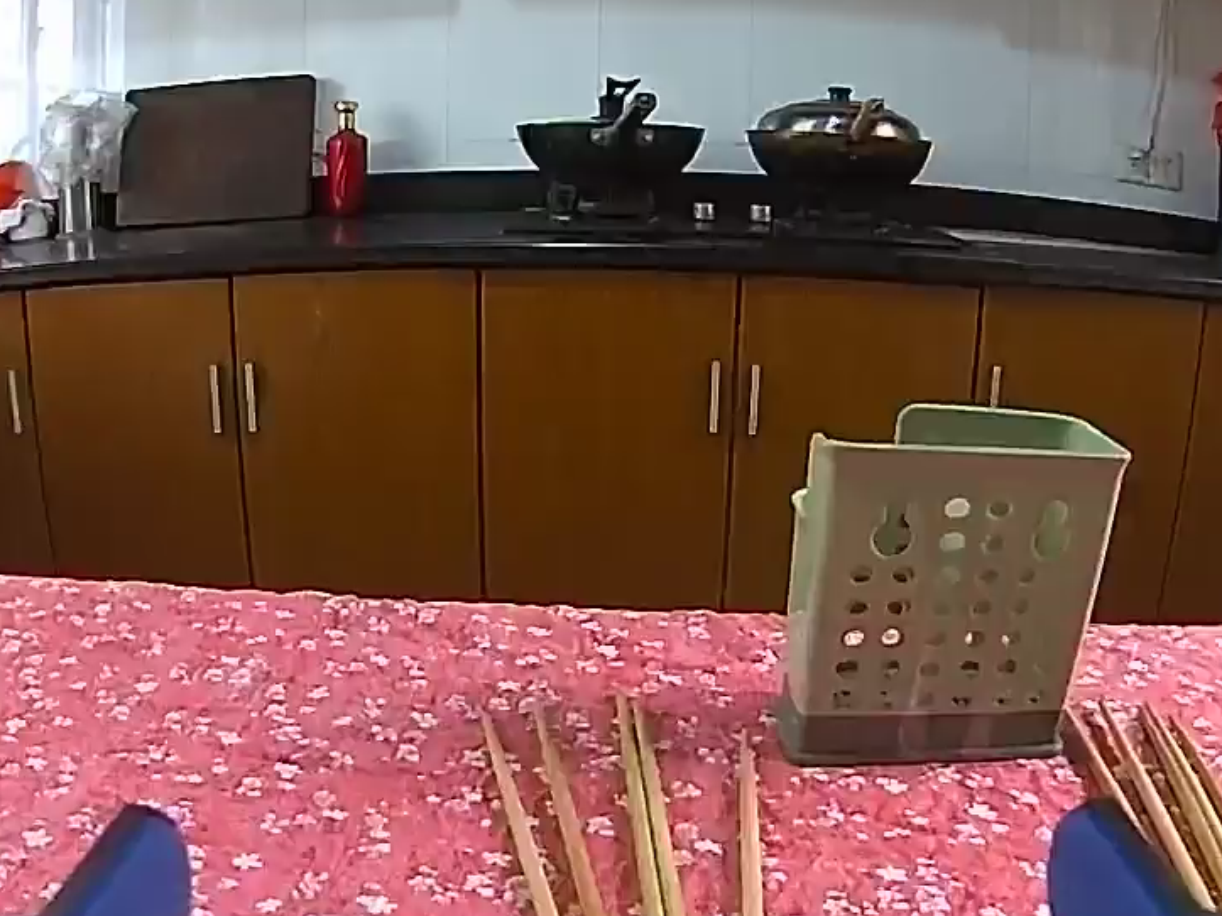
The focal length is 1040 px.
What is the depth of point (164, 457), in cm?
151.8
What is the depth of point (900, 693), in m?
0.42
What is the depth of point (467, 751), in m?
0.43
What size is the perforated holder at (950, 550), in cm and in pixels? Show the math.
Actual span ≈ 15.3 cm
Edge pixels: (938, 759), (969, 405)
Span in the image = √((969 - 938)² + (759 - 405)²) = 355 px
